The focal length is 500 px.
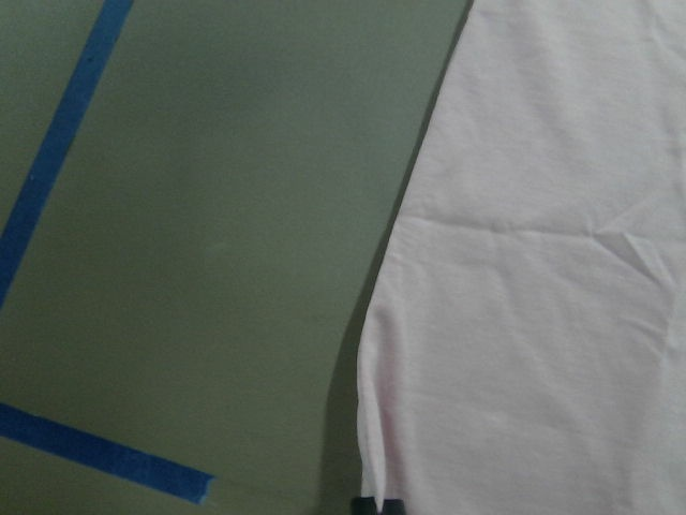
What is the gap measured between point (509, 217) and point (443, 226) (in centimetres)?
2.4

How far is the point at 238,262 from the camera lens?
0.175 meters

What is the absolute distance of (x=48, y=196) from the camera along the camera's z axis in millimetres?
176

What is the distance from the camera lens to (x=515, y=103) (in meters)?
0.184

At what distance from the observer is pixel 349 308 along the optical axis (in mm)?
174

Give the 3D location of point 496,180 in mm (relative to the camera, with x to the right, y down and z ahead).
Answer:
(55, -29, 181)

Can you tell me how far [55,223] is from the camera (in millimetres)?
175

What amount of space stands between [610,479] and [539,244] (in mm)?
83

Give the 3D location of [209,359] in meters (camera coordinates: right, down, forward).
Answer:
(-0.046, 0.034, 0.171)

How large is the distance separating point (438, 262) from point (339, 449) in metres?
0.073

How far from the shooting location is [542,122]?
0.184 m

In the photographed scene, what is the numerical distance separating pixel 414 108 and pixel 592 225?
0.077m

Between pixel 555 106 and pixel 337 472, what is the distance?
15.2cm

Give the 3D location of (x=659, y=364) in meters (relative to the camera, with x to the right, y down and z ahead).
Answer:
(0.111, 0.036, 0.174)

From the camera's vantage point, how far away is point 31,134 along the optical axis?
17.9cm

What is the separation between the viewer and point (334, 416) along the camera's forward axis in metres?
0.169

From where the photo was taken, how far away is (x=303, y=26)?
18.7 cm

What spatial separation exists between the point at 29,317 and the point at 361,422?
0.392ft
